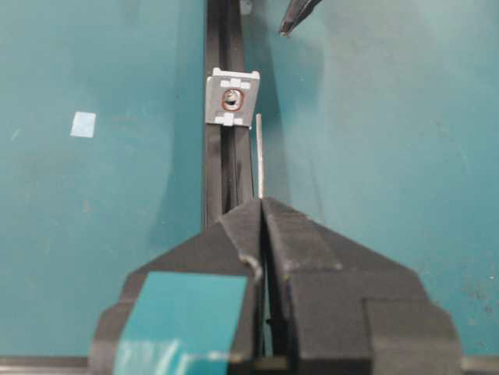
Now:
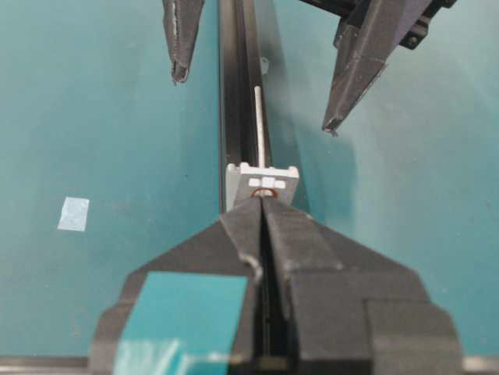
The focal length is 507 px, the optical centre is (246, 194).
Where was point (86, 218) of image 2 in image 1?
[93, 129]
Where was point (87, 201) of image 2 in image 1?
[94, 115]
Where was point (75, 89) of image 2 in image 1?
[79, 27]
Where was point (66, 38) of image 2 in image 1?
out of view
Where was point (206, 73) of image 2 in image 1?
[193, 12]
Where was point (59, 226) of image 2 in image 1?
[72, 133]
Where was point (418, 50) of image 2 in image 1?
out of view
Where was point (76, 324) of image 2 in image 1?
[89, 204]
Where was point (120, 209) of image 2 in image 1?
[121, 121]
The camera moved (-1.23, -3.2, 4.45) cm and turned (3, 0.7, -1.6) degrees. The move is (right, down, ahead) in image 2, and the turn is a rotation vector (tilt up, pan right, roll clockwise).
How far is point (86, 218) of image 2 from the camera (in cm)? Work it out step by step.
Match in image 1: (93, 129)
Lens distortion: small
Corrected for the turn = (93, 129) rotated by (-3, -0.7, 1.6) degrees = (89, 151)
Shift in y = 151 - 218 = -67 px
Pixels from centre = 151 - 194 = -43 px
Depth = (focal length * move down - pixels from centre * move ahead) / shift = (507 * (-3.2) - (-43) * 4.45) / (-67) = (-1622.4 - (-191.35)) / (-67) = -1431.05 / (-67) = 21.4 cm
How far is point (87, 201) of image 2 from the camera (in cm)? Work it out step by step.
Match in image 1: (94, 115)
Lens distortion: small
Corrected for the turn = (94, 115) rotated by (-3, -0.7, 1.6) degrees = (90, 137)
Shift in y = 137 - 201 = -64 px
Pixels from centre = 137 - 194 = -57 px
Depth = (focal length * move down - pixels from centre * move ahead) / shift = (507 * (-3.2) - (-57) * 4.45) / (-64) = (-1622.4 - (-253.65)) / (-64) = -1368.75 / (-64) = 21.4 cm
